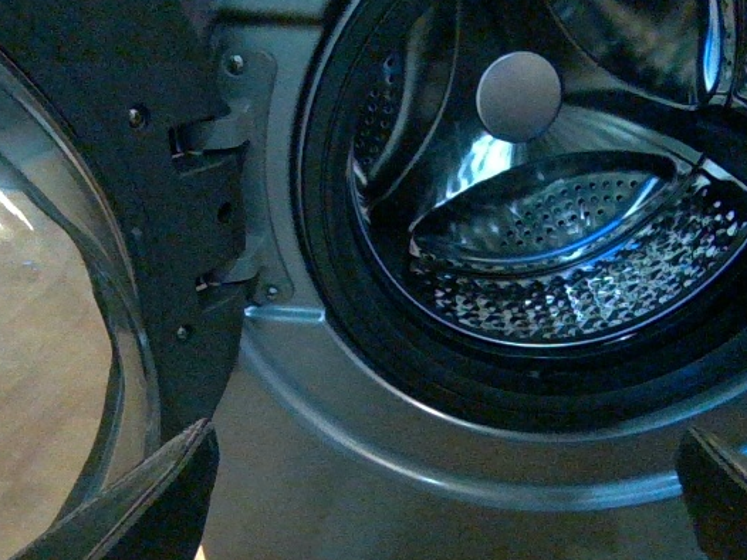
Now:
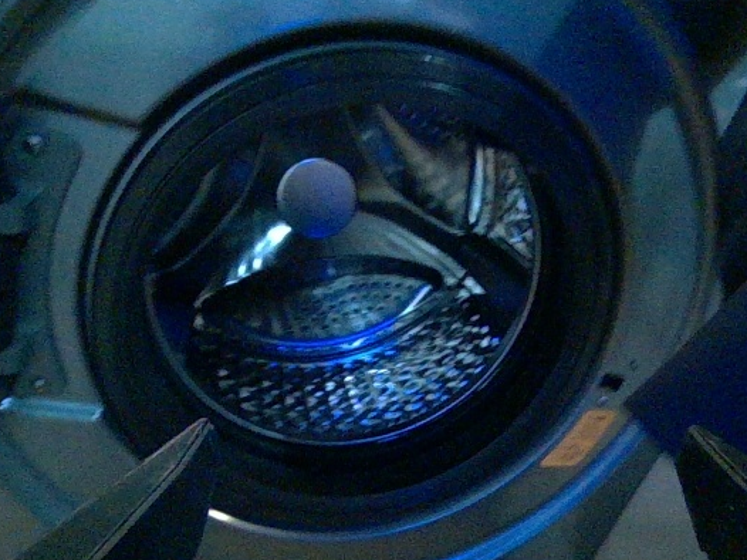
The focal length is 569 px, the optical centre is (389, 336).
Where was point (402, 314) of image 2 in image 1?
[627, 215]
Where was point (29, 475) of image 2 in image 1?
[274, 374]
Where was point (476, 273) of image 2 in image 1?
[716, 154]
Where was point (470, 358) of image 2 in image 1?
[712, 252]
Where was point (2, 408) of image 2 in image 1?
[247, 314]
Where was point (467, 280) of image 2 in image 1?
[705, 164]
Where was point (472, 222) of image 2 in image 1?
[709, 91]
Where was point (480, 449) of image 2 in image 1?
[727, 341]
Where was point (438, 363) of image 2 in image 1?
[672, 262]
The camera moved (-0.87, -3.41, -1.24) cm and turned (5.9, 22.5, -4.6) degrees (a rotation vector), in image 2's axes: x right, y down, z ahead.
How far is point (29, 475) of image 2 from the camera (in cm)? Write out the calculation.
In image 1: (274, 374)
Lens distortion: small
Corrected for the turn = (274, 374) rotated by (-5.9, -22.5, 4.6) degrees = (-3, 425)
Parallax in y = 425 - 475 = -50 px
Pixels from centre = 425 - 336 = 89 px
Depth = (focal length · move down - pixels from centre · move ahead) / parallax = (569 · (-3.41) - 89 · (-1.24)) / (-50) = (-1940.29 - (-110.36)) / (-50) = -1829.93 / (-50) = 36.6 cm
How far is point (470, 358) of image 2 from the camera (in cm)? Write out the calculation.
In image 1: (712, 252)
Lens distortion: small
Corrected for the turn = (712, 252) rotated by (-5.9, -22.5, 4.6) degrees = (461, 333)
Parallax in y = 333 - 358 = -25 px
Pixels from centre = 333 - 336 = -3 px
Depth = (focal length · move down - pixels from centre · move ahead) / parallax = (569 · (-3.41) - (-3) · (-1.24)) / (-25) = (-1940.29 - 3.72) / (-25) = -1944.01 / (-25) = 77.8 cm
